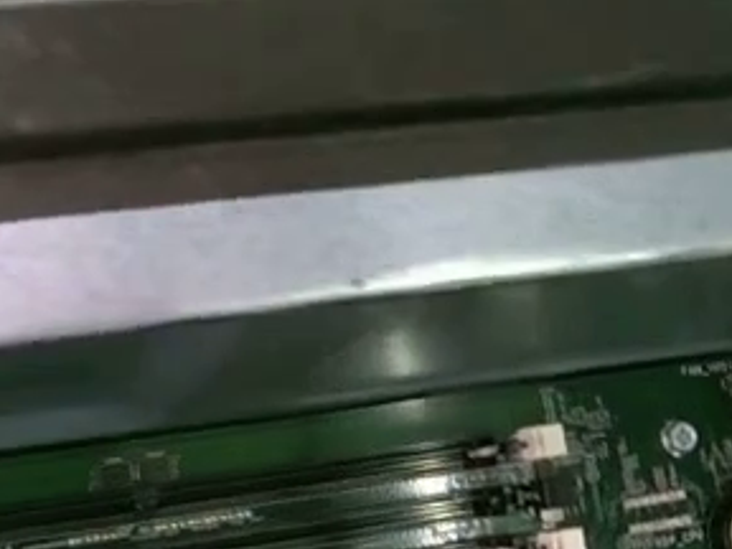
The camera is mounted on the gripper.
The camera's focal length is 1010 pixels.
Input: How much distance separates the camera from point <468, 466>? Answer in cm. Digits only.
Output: 21.3
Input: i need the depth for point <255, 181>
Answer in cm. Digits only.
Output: 5.8
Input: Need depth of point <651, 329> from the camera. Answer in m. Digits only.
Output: 0.191
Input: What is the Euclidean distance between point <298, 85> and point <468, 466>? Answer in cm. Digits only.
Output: 16.4
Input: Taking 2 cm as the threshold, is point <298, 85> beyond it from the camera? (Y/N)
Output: Y.
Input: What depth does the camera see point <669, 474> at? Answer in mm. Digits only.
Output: 230
